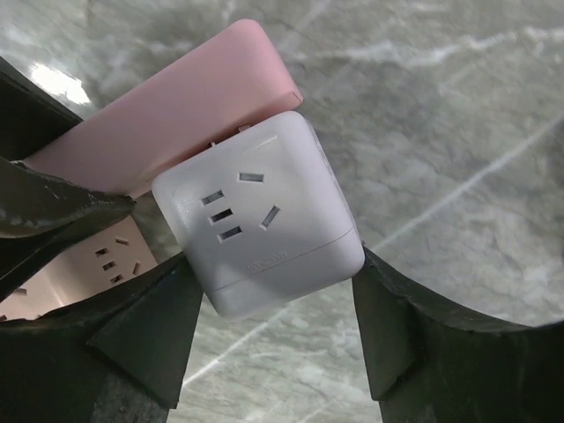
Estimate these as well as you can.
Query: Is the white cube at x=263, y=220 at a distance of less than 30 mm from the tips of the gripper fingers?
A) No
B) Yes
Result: A
